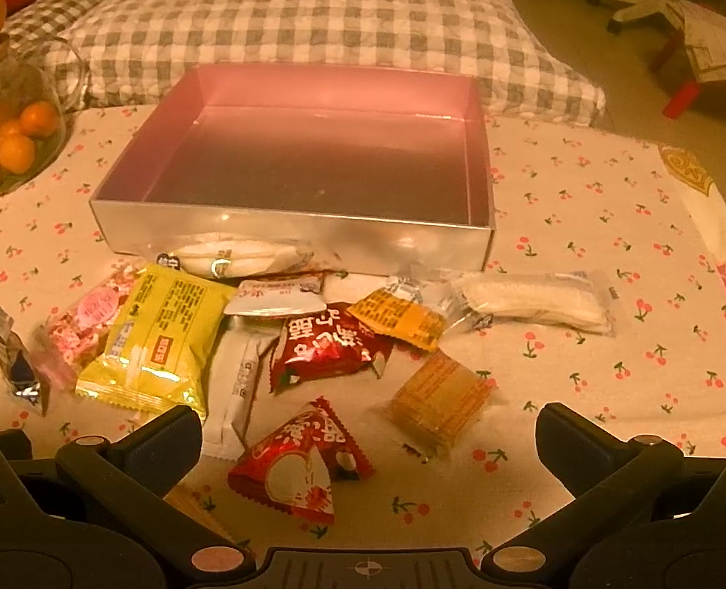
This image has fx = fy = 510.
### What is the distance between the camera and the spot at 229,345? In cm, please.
26.3 cm

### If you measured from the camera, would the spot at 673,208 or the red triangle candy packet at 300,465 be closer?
the red triangle candy packet at 300,465

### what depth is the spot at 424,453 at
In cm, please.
24.4 cm

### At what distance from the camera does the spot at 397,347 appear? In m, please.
0.286 m

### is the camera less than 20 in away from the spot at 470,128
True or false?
true

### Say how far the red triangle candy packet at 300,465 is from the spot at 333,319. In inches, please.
3.2 in

